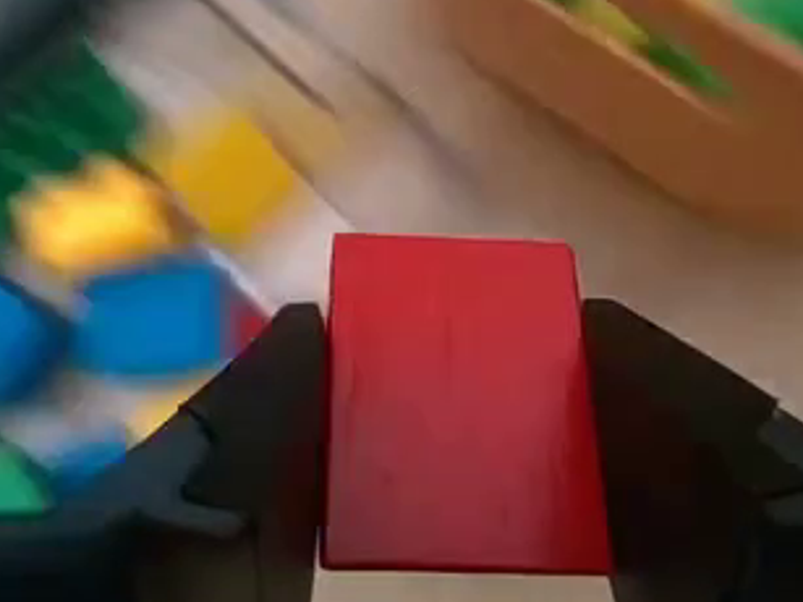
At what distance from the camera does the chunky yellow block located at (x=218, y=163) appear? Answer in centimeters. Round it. about 25 cm
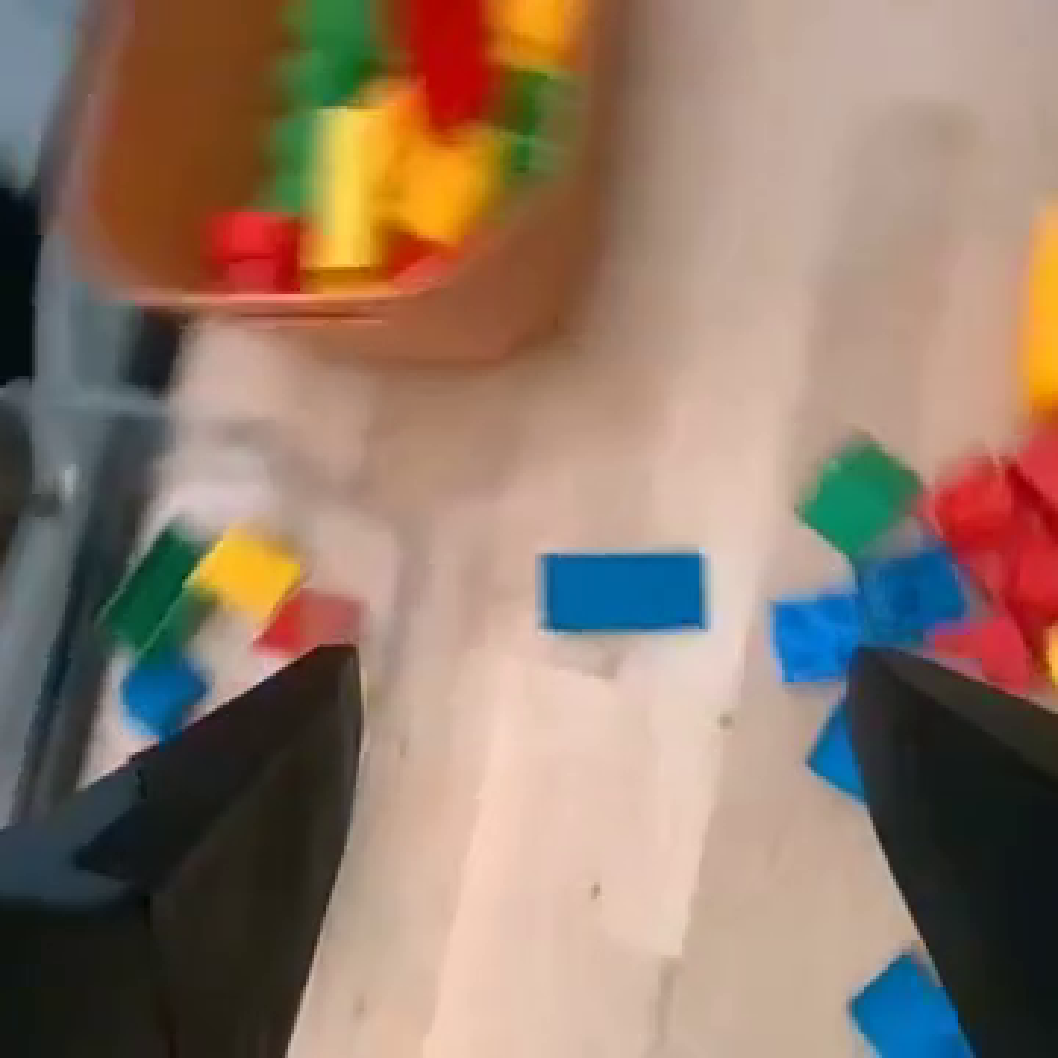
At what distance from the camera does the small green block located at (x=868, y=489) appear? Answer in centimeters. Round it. about 36 cm
